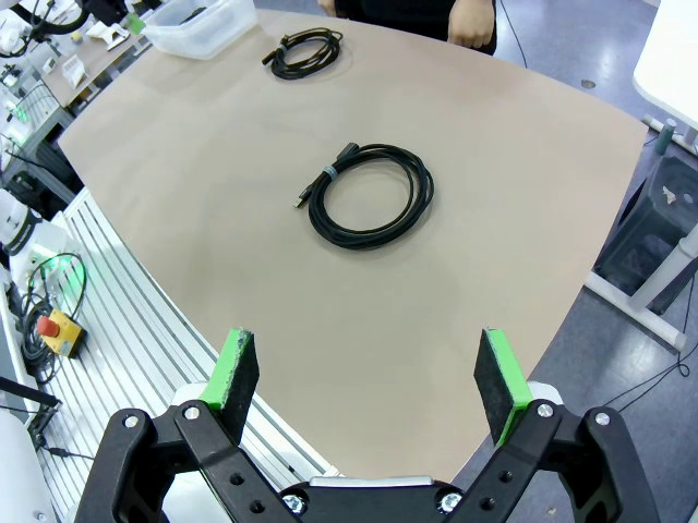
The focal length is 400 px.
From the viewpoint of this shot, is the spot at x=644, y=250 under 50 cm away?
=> No.
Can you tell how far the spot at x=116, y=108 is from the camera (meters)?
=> 0.801 m.
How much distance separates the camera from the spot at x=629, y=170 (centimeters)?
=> 40.8 cm.
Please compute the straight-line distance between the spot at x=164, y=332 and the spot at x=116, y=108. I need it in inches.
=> 23.2 in.
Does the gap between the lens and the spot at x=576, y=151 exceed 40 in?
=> No.
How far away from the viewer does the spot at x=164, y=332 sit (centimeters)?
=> 64.8 cm.
